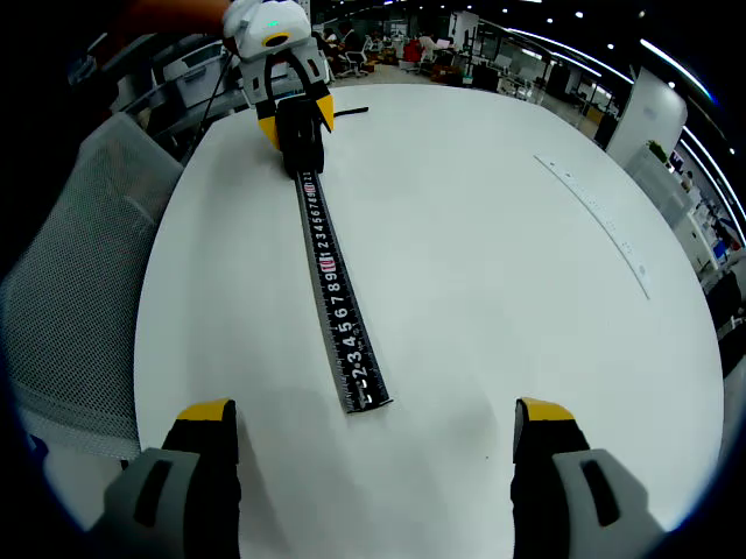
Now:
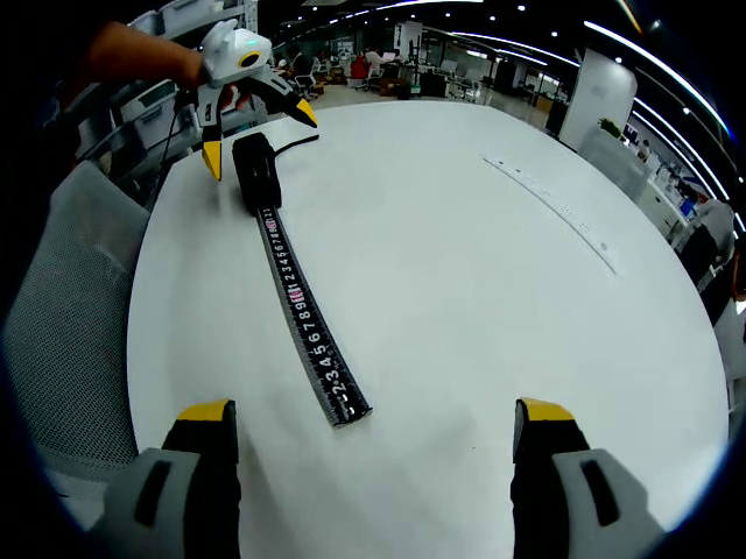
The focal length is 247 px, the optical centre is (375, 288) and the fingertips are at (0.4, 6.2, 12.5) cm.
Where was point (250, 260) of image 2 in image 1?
[282, 222]
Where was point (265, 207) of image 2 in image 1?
[305, 171]
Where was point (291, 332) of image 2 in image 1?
[317, 304]
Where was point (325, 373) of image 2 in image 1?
[347, 353]
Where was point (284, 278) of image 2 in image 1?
[317, 246]
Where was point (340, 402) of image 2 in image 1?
[359, 387]
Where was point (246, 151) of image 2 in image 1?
[291, 113]
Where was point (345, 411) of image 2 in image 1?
[362, 398]
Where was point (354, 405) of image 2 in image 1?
[373, 394]
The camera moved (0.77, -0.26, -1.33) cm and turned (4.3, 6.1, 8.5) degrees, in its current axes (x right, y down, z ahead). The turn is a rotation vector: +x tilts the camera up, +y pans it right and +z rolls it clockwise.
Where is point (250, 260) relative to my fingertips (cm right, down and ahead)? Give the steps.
Same point in image 1: (282, 222)
Lens distortion: small
Corrected for the turn = (282, 222) rotated by (-4.3, -6.1, -8.5) degrees = (245, 256)
Parallax in x = 245 − 250 = -5 px, too small to triangulate
Estimated depth ≈ 21.6 cm
Right of the camera ≈ -12.2 cm
Down from the camera ≈ -2.7 cm
Offset = (right, down, depth) − fingertips = (-12.2, -2.7, 21.6) − (0.4, 6.2, 12.5) = (-12.6, -8.9, 9.1) cm
Between the fingers? no
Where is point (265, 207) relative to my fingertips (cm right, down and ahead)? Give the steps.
Same point in image 1: (305, 171)
Lens distortion: too large to triangulate
Estimated depth ≈ 24.6 cm
Right of the camera ≈ -12.4 cm
Down from the camera ≈ -9.0 cm
Offset = (right, down, depth) − fingertips = (-12.4, -9.0, 24.6) − (0.4, 6.2, 12.5) = (-12.8, -15.2, 12.1) cm
Between the fingers? no
